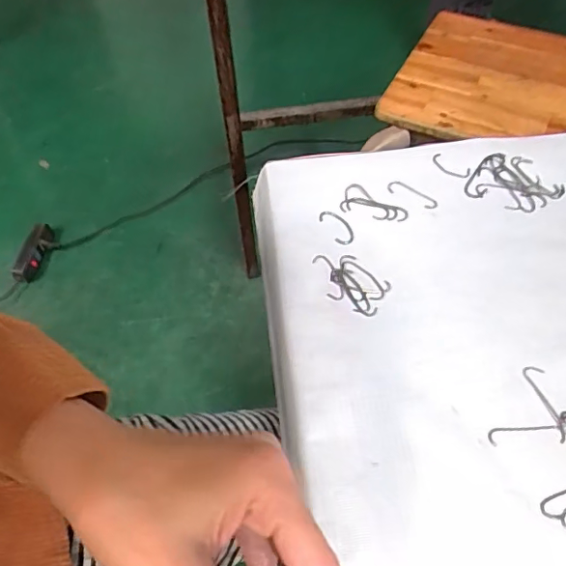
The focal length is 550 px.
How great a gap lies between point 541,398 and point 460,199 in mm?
173

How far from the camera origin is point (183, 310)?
1405mm

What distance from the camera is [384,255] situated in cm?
40.2

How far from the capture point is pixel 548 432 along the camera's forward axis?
0.32m

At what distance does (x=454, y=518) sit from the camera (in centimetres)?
29.7

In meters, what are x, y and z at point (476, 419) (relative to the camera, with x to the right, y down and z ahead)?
(0.117, 0.082, 0.330)

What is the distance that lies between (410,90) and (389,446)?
63.0 centimetres

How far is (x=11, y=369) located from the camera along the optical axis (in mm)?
226

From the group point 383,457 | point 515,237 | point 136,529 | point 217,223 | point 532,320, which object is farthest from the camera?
point 217,223

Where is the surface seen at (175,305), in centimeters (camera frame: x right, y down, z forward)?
(-27.6, 5.8, 140.3)

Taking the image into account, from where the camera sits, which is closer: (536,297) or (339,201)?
(536,297)

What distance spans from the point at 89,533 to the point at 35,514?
0.18 meters

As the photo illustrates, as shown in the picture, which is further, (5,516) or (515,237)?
(515,237)

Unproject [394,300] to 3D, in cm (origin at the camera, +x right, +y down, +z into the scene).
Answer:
(7.8, 1.2, 38.1)

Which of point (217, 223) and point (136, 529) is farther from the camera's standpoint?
point (217, 223)

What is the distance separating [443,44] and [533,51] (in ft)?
0.46

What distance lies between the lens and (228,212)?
153.5cm

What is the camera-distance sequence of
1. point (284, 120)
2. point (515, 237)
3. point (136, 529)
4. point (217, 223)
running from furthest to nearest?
1. point (217, 223)
2. point (284, 120)
3. point (515, 237)
4. point (136, 529)

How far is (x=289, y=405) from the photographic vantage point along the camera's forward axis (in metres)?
0.34

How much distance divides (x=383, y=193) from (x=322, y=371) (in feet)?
0.56

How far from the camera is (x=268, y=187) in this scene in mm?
455

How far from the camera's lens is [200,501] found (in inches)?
7.67

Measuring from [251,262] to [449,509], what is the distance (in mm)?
1089
